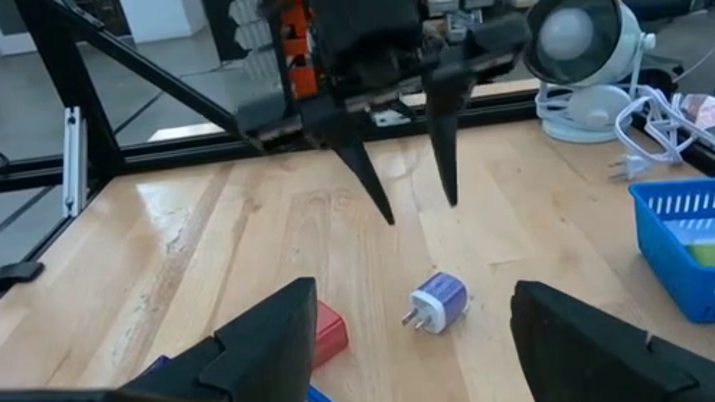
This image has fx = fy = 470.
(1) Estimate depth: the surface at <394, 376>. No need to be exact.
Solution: approx. 0.32m
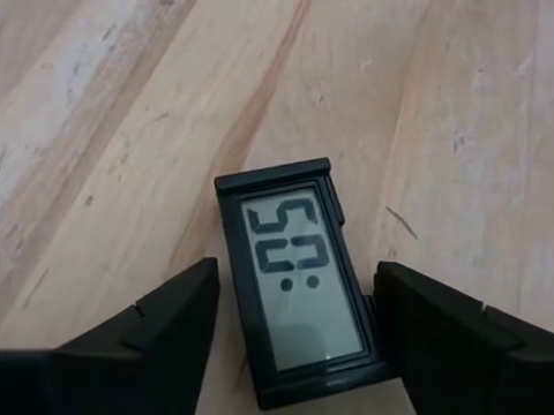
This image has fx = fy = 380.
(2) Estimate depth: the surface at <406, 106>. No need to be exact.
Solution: approx. 0.14m
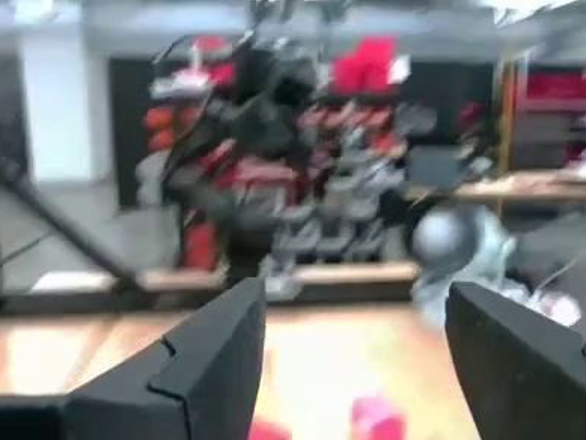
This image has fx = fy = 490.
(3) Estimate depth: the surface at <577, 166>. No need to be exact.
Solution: approx. 2.92m
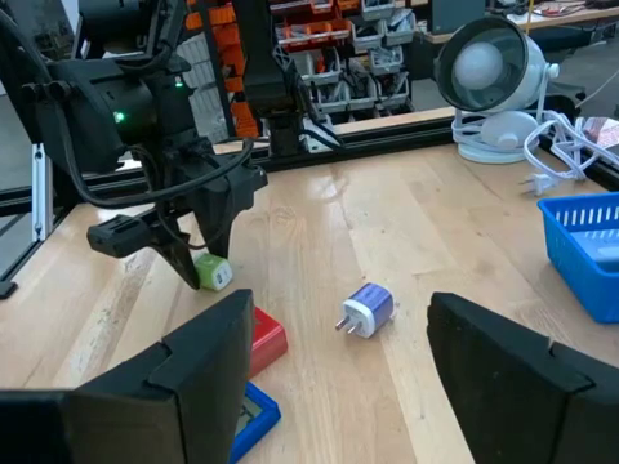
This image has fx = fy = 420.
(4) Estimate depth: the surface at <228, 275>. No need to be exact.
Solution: approx. 0.43m
